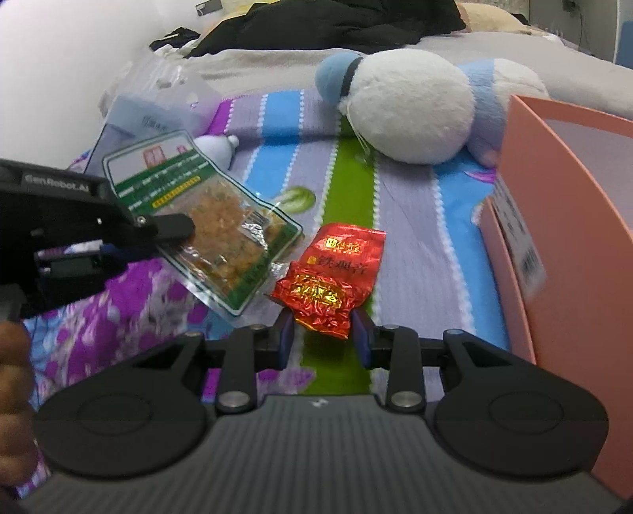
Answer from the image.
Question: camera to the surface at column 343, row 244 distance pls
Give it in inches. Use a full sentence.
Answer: Along the camera's viewing axis, the surface at column 343, row 244 is 6.3 inches out.

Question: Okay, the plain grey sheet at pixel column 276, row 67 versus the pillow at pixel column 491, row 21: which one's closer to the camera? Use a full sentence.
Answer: Between the plain grey sheet at pixel column 276, row 67 and the pillow at pixel column 491, row 21, the one more in the foreground is the plain grey sheet.

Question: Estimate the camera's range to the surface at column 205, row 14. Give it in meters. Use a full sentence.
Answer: The surface at column 205, row 14 has a depth from the camera of 1.319 meters.

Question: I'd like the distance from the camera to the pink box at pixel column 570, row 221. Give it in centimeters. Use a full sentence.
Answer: From the viewpoint of this photo, the pink box at pixel column 570, row 221 is 8.6 centimeters away.

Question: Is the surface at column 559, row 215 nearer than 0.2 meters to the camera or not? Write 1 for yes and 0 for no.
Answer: 1

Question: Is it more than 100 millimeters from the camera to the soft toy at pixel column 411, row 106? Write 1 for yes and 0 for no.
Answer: 1

